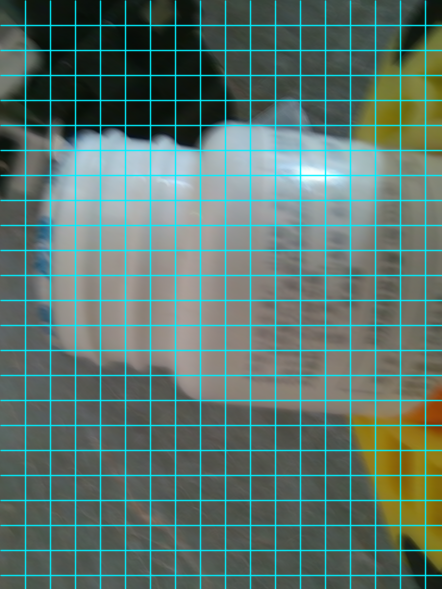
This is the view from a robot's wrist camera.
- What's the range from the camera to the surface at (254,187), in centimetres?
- Around 5.0cm.
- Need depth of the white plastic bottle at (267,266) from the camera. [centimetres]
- Approximately 4.9cm.
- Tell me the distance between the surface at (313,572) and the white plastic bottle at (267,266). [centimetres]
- Around 20.3cm, point to point.
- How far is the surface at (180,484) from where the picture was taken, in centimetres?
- It's roughly 23.7cm from the lens.
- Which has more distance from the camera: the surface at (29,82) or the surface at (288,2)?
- The surface at (288,2) is more distant.
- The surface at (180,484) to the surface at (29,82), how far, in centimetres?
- Roughly 23.1cm in a straight line.
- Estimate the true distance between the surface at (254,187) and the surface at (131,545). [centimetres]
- Looks like 29.1cm.
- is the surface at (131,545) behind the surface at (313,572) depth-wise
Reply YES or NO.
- YES
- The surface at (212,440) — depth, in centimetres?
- I'd estimate 22.5cm.
